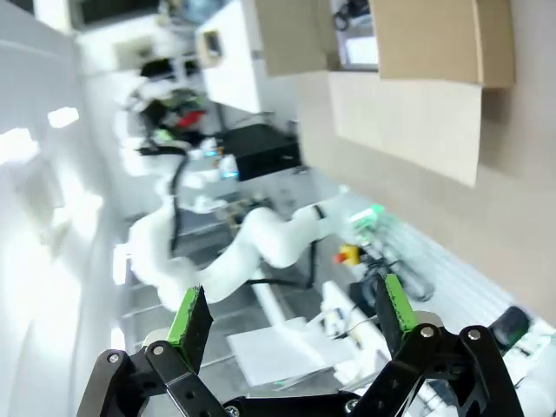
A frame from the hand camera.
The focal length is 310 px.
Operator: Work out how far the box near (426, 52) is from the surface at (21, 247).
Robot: 255.1 cm
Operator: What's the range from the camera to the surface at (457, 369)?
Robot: 8.7 cm
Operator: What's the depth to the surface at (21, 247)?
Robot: 177.1 cm
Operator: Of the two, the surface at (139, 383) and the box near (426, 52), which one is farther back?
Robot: the box near (426, 52)
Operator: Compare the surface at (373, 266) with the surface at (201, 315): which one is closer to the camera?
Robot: the surface at (201, 315)
